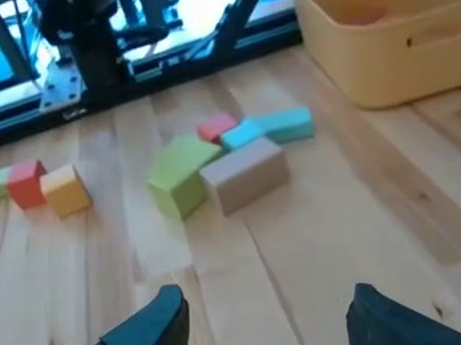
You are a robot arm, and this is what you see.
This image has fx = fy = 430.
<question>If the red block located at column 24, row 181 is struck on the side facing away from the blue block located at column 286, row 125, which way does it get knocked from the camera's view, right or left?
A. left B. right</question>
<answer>B. right</answer>
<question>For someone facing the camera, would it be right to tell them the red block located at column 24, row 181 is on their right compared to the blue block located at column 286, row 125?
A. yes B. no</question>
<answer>A. yes</answer>
